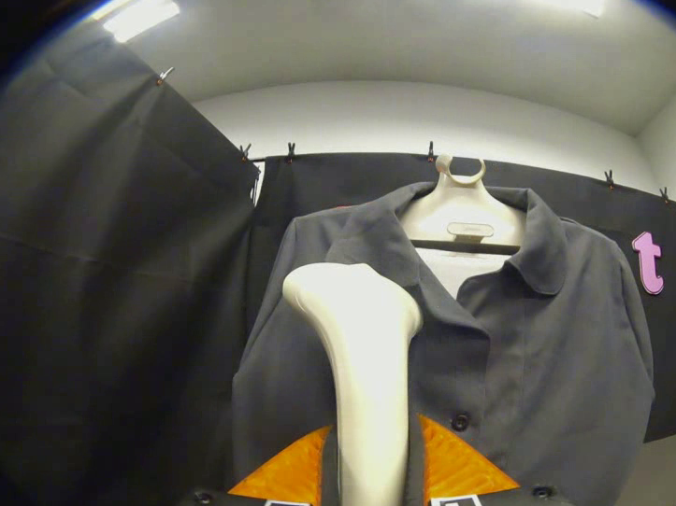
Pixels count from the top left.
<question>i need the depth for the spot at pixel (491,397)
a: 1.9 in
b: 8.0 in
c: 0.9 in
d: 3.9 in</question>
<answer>b: 8.0 in</answer>
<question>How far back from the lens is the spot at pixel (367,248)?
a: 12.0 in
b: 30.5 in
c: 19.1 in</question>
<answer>a: 12.0 in</answer>
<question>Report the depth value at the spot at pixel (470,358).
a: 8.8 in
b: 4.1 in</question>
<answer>a: 8.8 in</answer>
